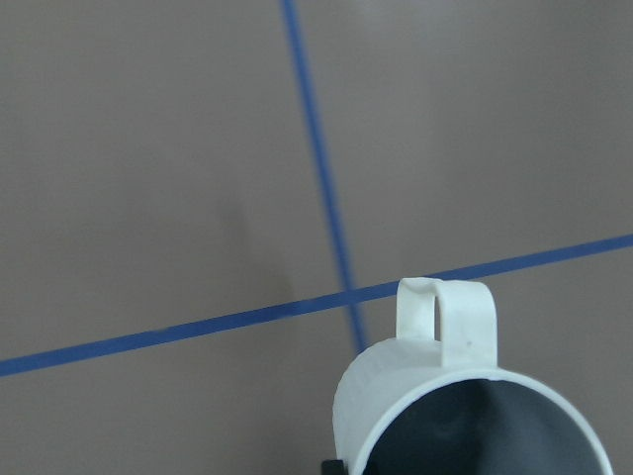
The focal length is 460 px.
- the spot at pixel (550, 171) camera distance (centimetres): 39
- the spot at pixel (339, 347) depth estimate (centimetres): 34
- true distance the spot at pixel (68, 168) to the spot at pixel (620, 85) (centimetres): 46
- the spot at pixel (118, 428) or the spot at pixel (620, 85) nearer camera: spot at pixel (118, 428)
- viewer distance to the spot at pixel (68, 168) (centimetres): 30
- point-to-point distance the spot at pixel (345, 158)–the spot at pixel (219, 380) (centimetres): 19
- the spot at pixel (345, 158) camera distance (centimetres): 35
